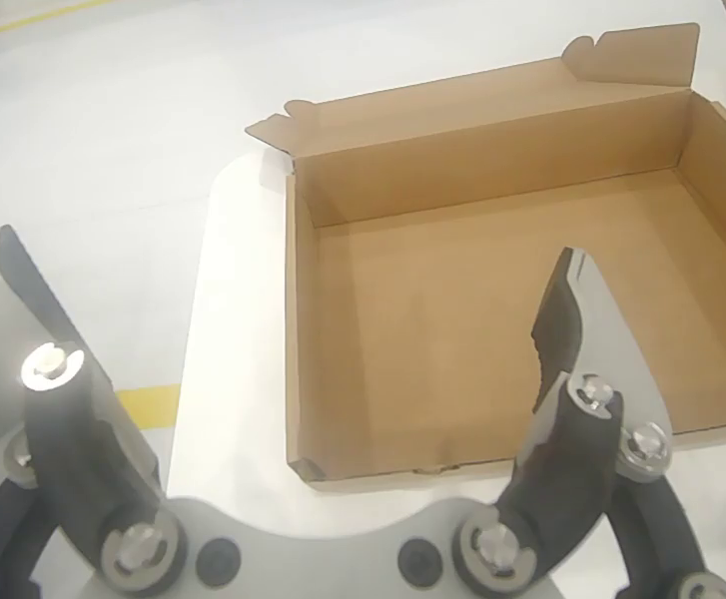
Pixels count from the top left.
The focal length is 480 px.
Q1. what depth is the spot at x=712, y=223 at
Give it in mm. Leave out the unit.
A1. 359

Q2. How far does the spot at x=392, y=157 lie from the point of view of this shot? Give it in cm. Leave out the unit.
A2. 37.1

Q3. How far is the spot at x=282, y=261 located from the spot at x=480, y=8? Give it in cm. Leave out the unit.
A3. 187.5

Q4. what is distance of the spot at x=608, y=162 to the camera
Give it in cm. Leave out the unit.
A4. 38.5

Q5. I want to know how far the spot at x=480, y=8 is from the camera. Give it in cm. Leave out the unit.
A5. 179.9

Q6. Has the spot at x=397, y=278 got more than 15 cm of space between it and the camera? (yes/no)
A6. yes

